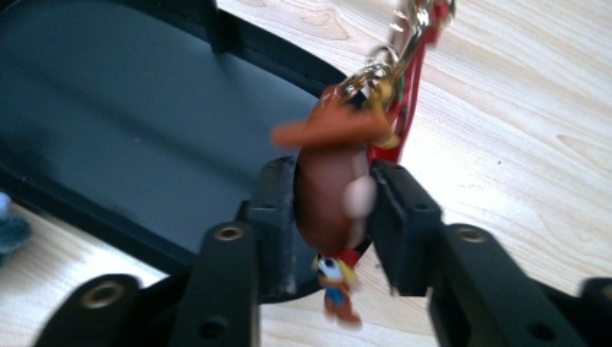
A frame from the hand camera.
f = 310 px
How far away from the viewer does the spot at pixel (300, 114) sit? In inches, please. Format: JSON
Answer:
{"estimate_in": 8.7}
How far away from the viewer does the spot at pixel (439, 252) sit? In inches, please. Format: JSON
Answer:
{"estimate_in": 2.8}
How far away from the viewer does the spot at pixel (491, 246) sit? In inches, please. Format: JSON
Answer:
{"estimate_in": 2.6}
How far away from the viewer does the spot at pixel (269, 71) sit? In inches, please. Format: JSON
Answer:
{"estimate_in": 8.8}
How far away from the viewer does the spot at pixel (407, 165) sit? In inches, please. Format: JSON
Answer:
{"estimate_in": 8.7}
